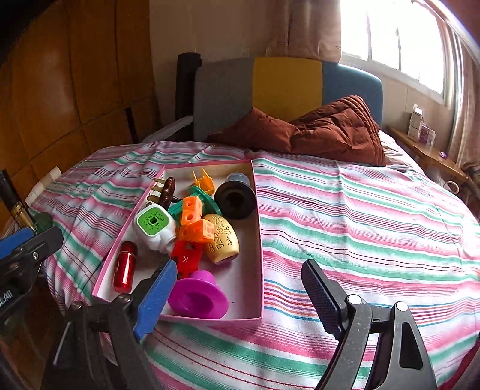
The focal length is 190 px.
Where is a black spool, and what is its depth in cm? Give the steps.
Pixel: (235, 195)
Opposite edges: (225, 179), (247, 217)
Span in pixels = sqrt((247 - 225)^2 + (217 - 179)^2) = 44 px
Actual span: about 6.1 cm
Distance from the camera = focal length * actual span / span in pixels = 190 * 6.1 / 44 = 26.3 cm
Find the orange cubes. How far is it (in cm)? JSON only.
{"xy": [195, 219], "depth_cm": 21.1}
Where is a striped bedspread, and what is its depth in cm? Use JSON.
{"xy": [360, 210], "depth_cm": 28.3}
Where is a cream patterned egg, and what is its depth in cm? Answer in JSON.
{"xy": [223, 238], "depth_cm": 20.6}
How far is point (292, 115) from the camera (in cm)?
85.3
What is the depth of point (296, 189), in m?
0.331
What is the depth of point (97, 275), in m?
0.194
